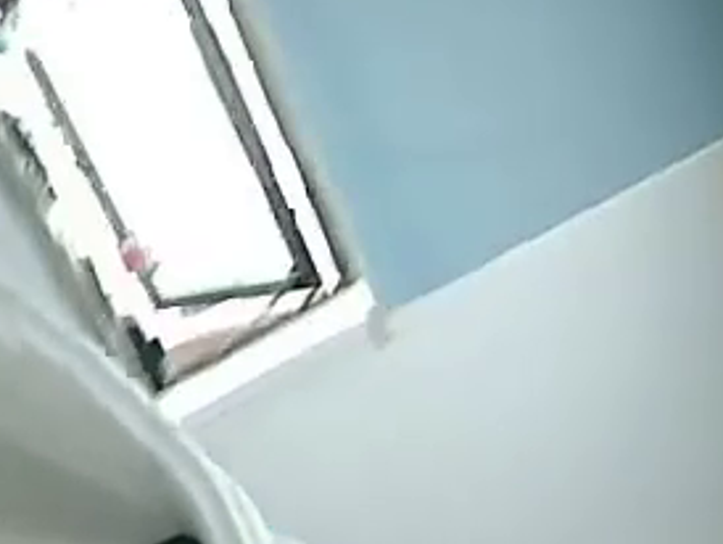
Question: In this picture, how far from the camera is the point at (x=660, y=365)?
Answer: ~8.4 ft

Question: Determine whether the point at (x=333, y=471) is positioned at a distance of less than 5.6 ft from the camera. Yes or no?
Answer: no

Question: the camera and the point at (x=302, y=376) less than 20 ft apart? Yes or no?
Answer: yes

